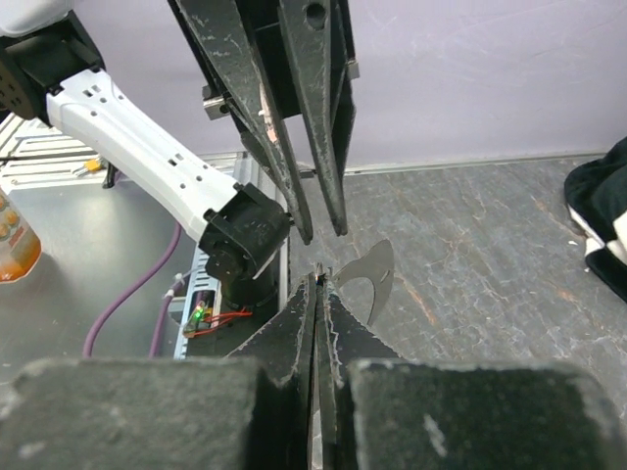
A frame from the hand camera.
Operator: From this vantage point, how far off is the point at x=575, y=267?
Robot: Maybe 20.7in.
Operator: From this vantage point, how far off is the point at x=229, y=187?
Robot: Maybe 17.0in.
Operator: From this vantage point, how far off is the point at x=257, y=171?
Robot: Maybe 27.9in.
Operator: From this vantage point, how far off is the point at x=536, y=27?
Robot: Maybe 24.2in.
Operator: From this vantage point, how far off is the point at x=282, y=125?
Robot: Maybe 6.4in.
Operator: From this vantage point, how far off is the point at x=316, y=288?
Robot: Maybe 5.0in.
